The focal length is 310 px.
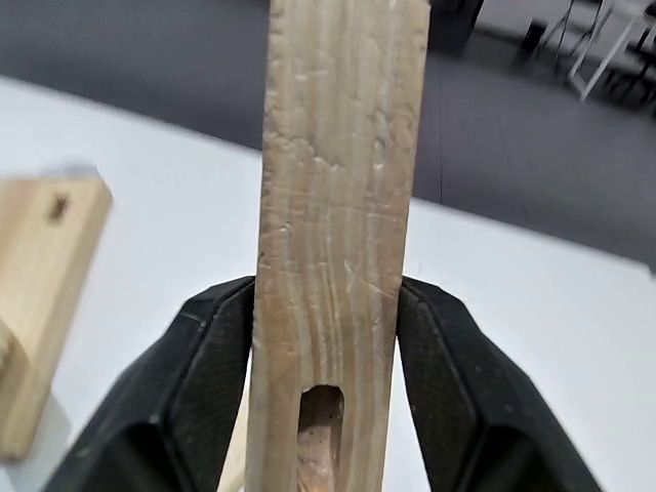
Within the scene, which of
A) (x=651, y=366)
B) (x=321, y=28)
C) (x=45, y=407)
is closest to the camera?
(x=321, y=28)

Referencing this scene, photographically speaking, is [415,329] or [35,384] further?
[35,384]

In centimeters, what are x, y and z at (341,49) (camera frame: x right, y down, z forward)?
(0.4, -5.4, 7.9)

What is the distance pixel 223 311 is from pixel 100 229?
1.105ft

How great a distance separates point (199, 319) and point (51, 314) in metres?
0.246

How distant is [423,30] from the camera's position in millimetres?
82

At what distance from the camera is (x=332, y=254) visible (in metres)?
0.085

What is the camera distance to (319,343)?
3.36 inches

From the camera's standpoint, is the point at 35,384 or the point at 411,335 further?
the point at 35,384

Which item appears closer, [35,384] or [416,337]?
[416,337]

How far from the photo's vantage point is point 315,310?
0.277 feet

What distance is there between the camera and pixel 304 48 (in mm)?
78

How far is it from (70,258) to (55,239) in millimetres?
30

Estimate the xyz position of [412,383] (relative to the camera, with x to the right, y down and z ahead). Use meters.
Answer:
(0.022, 0.031, 0.081)

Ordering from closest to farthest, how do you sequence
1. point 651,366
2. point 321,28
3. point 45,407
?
point 321,28, point 45,407, point 651,366

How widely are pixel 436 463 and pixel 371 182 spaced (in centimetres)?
6.8

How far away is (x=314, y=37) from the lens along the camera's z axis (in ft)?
0.256

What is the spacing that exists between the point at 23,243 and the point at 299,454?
322mm

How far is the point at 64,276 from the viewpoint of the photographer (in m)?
0.256

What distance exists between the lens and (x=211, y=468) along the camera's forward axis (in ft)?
0.223

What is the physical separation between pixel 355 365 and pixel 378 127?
6.6 centimetres

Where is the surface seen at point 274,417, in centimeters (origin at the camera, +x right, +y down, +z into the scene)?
(-1.4, 4.2, 8.5)

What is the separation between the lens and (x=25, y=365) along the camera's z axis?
21.6 cm
